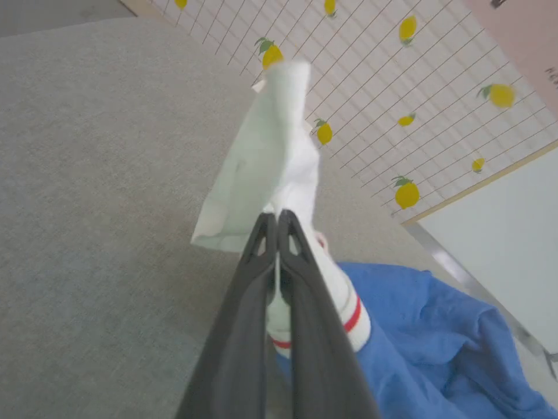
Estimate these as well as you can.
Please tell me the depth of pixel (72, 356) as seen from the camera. 145 mm
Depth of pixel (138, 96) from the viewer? 262 mm
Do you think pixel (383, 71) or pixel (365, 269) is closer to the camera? pixel (365, 269)
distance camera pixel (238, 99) 357 mm
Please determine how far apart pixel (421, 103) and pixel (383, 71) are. 136 mm
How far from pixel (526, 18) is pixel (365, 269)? 729 mm
